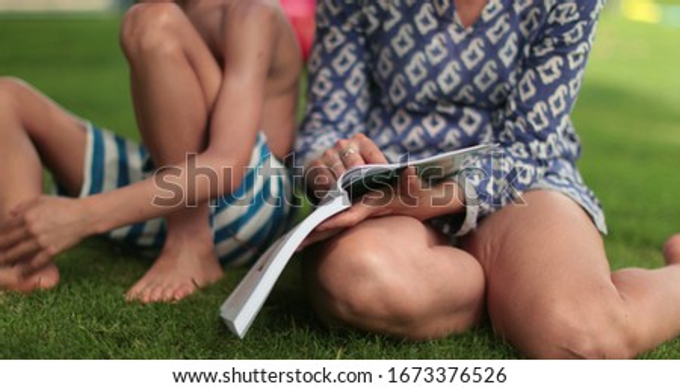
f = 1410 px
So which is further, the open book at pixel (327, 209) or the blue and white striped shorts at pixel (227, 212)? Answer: the blue and white striped shorts
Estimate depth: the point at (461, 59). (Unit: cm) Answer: 173 cm
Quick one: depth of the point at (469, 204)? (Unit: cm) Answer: 167 cm
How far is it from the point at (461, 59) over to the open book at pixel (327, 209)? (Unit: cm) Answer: 33 cm
